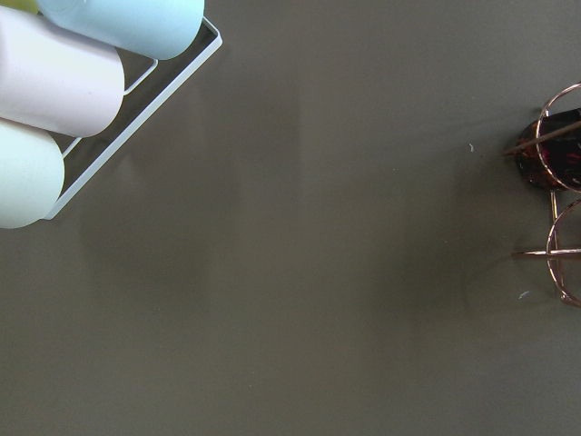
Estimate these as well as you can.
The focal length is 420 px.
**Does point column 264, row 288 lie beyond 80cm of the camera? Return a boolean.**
false

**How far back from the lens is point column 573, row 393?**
about 36.9cm

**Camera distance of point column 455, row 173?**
about 38.0cm

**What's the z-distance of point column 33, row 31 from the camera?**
about 23.8cm

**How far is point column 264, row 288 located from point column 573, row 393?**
about 28.7cm

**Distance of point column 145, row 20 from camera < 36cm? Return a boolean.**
true

